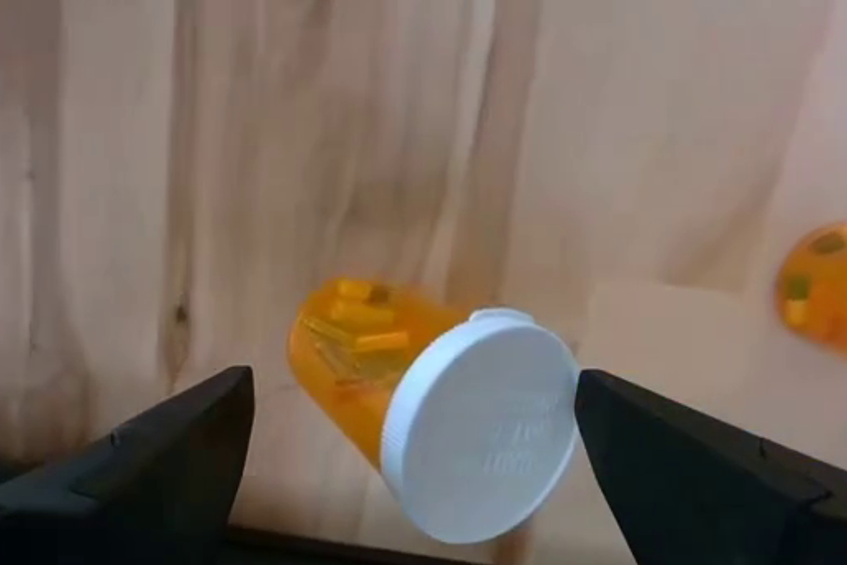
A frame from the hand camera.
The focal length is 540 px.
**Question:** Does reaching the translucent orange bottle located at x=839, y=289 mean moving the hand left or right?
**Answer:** Confirmed: right.

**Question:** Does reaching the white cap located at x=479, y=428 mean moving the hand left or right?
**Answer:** Confirmed: right.

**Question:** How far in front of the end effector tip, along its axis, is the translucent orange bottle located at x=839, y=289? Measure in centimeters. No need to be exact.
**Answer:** Around 4 cm forward.

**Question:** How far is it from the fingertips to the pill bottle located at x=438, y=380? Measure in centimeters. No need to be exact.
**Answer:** About 1 cm from the pill bottle located at x=438, y=380.

